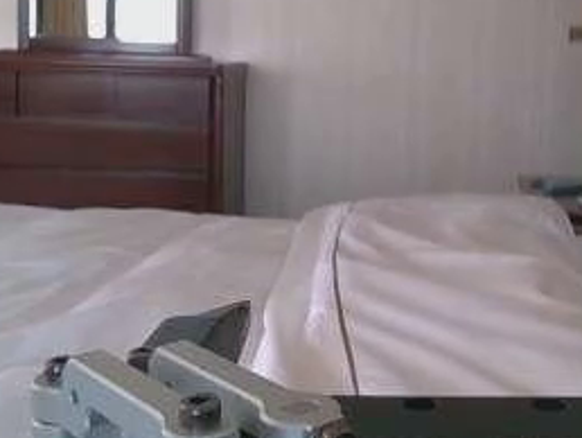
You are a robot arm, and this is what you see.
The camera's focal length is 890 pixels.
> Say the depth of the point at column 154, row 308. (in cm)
113.0 centimetres
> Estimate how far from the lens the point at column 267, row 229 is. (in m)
1.696 metres
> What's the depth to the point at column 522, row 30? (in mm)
3549 millimetres
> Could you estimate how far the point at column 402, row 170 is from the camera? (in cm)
372.5 centimetres
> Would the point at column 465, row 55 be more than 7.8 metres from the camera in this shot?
no
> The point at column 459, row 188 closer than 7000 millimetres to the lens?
yes
